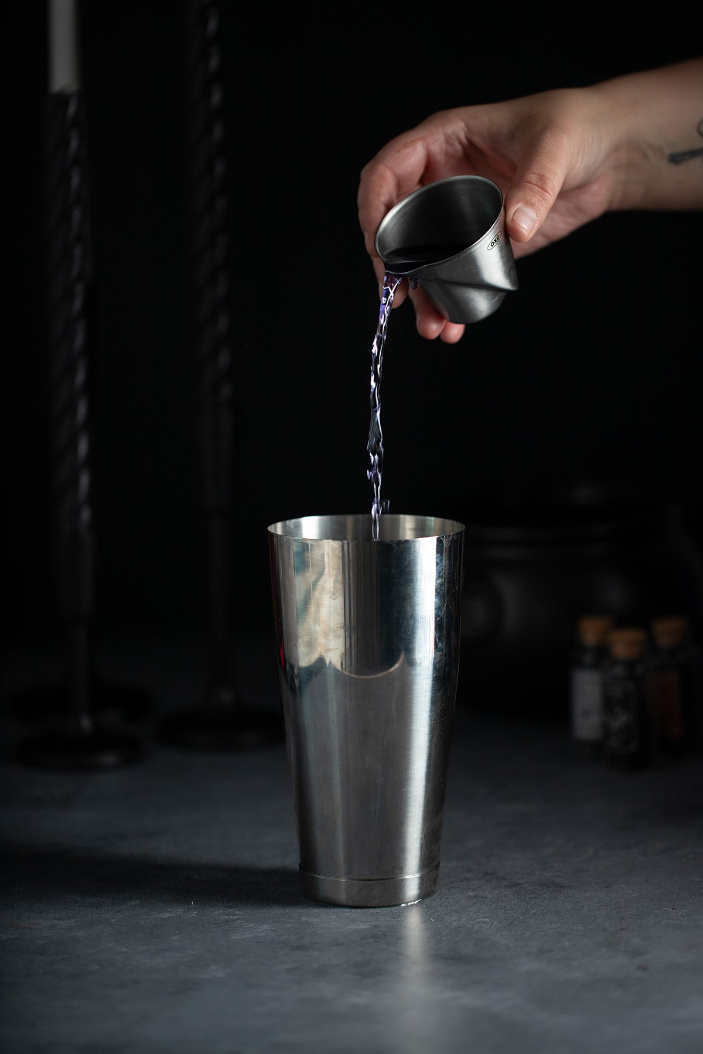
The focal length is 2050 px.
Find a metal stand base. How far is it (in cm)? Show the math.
Pixel: (99, 697)
Opposite edges: (10, 703), (151, 701)
Span in the image = sqrt((151 - 10)**2 + (703 - 701)**2) = 141 px
Actual span ~ 9.2 cm
Distance from the camera = focal length * actual span / span in the image = 2050 * 9.2 / 141 = 133.8 cm
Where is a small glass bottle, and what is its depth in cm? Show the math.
Pixel: (627, 702)
Opposite edges: (624, 627), (629, 769)
Span in the image = sqrt((629 - 624)**2 + (769 - 627)**2) = 142 px
Actual span ~ 8.2 cm
Distance from the camera = focal length * actual span / span in the image = 2050 * 8.2 / 142 = 118.4 cm
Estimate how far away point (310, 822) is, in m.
0.981
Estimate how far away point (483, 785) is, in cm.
118.5
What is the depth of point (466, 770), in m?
1.215
